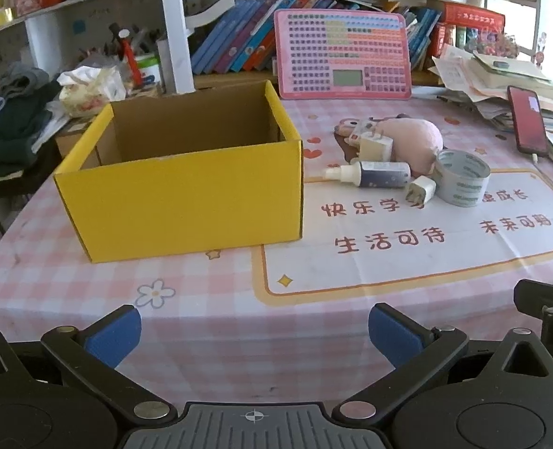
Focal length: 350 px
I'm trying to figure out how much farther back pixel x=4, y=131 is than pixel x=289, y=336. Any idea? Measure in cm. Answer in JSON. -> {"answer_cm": 21.7}
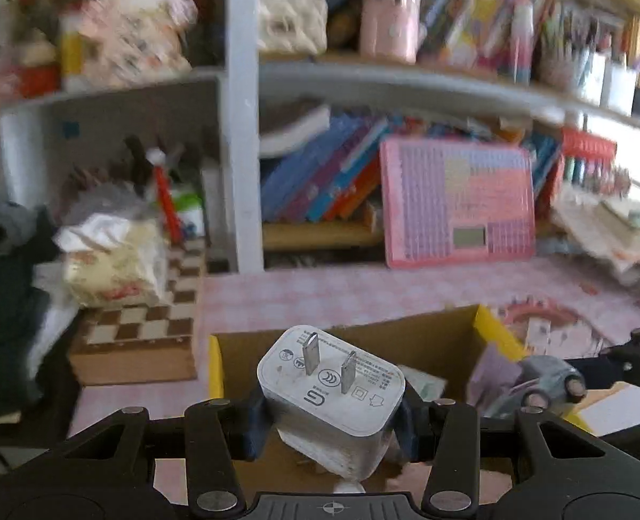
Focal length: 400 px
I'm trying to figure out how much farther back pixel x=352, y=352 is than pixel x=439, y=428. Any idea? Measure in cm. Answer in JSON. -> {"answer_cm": 2.4}
